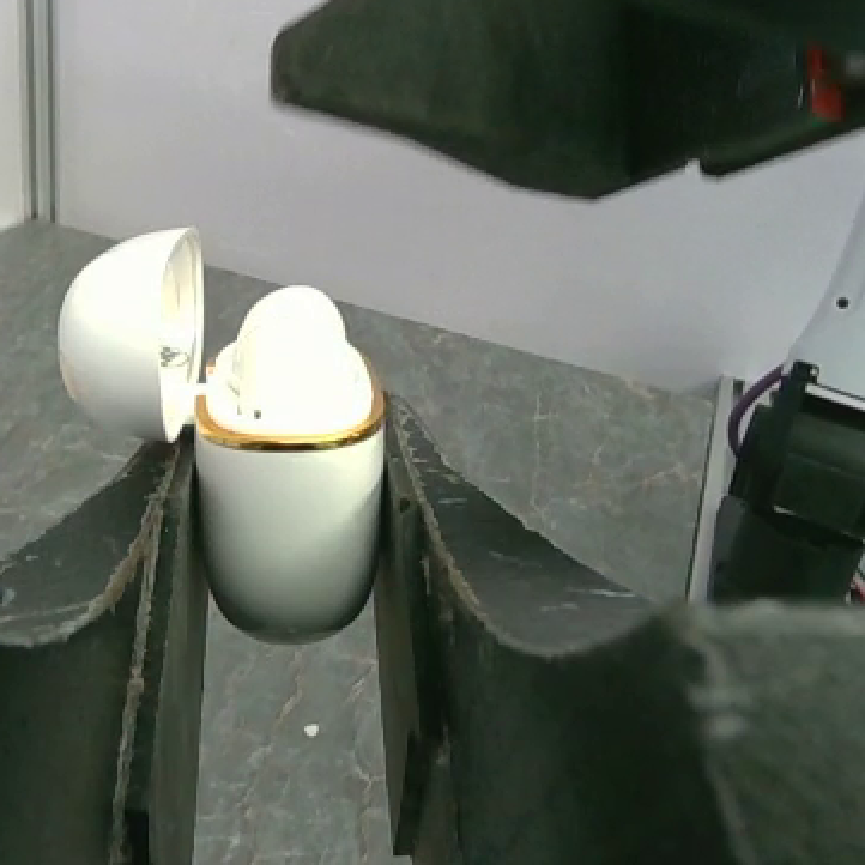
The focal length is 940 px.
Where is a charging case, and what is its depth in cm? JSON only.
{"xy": [291, 466], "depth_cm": 10.2}
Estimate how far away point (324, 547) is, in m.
0.105
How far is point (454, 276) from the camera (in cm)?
87.3
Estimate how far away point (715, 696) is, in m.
0.033
